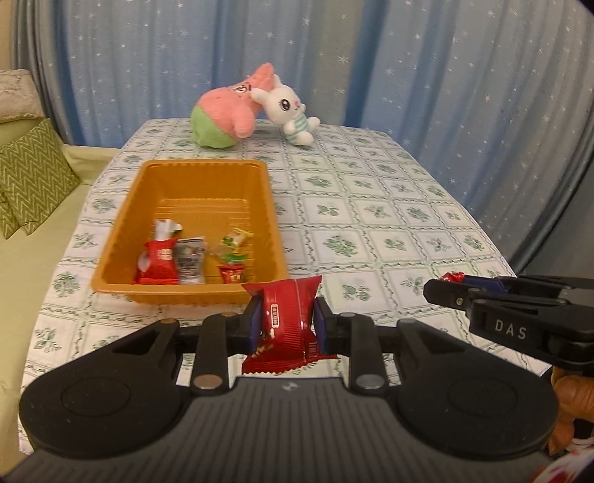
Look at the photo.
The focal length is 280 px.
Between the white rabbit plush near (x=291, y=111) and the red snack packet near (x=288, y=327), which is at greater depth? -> The white rabbit plush
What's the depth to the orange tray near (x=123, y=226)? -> About 309 mm
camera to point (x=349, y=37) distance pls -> About 654 mm
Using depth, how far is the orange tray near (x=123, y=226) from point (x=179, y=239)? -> About 96 mm
